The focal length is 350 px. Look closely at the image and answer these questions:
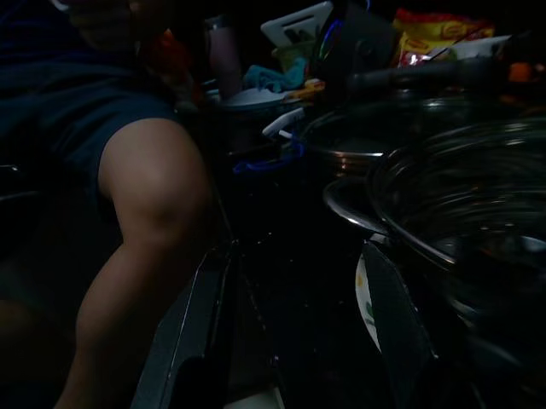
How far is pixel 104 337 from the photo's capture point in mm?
429

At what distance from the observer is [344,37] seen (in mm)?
576

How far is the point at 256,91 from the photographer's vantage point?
0.86 m

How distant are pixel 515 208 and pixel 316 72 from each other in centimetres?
54.4

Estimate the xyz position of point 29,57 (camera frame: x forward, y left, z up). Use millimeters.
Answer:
(562, 394, 229)

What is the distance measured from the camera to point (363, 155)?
0.32 metres

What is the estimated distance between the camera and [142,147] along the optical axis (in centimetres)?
42.7

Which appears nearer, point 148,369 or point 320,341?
point 148,369

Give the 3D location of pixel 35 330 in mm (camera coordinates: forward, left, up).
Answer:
(533, 367, -203)

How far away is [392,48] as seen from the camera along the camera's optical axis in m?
0.60

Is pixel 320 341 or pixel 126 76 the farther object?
pixel 126 76

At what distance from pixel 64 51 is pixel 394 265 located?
68.2 centimetres

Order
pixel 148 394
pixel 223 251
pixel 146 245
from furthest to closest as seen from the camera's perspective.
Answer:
pixel 146 245
pixel 223 251
pixel 148 394

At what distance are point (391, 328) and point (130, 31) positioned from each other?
0.59 m

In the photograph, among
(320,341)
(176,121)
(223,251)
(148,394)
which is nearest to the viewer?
(148,394)

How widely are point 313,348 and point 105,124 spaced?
466 millimetres

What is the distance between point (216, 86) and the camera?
0.99 meters

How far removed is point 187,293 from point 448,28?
0.65 metres

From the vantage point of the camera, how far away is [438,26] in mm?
569

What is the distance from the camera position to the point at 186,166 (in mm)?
402

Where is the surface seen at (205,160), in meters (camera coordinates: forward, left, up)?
(0.455, 0.089, 0.050)

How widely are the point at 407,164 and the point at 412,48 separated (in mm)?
509
